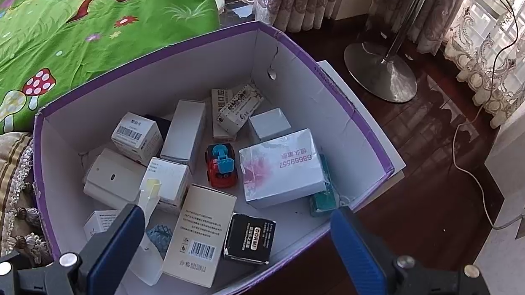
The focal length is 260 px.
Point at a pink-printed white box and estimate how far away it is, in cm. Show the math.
Pixel: (278, 168)
Edges: (242, 181), (319, 158)
Apparent size = sqrt((319 - 242)^2 + (181 - 158)^2) = 80 px
Real size: about 8.8 cm
Depth = focal length * real size / apparent size = 260 * 8.8 / 80 = 28.6 cm
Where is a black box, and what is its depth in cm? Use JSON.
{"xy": [250, 239], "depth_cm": 20.4}
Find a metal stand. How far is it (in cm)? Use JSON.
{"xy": [381, 74], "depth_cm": 112.1}
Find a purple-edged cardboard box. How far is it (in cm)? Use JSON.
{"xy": [360, 126], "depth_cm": 24.1}
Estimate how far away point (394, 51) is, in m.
1.028
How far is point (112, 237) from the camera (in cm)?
8.0
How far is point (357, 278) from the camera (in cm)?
7.7
